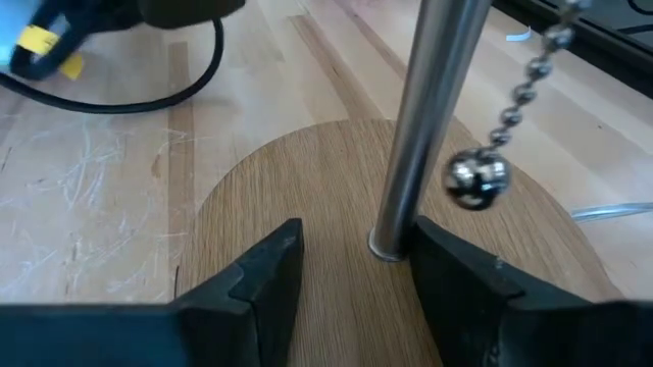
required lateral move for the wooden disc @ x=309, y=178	Left
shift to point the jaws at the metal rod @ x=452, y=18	Right: 1.2 centimeters, then up: 6.3 centimeters
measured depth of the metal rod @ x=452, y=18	5.8 centimeters
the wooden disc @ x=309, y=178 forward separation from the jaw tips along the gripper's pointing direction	5.7 centimeters
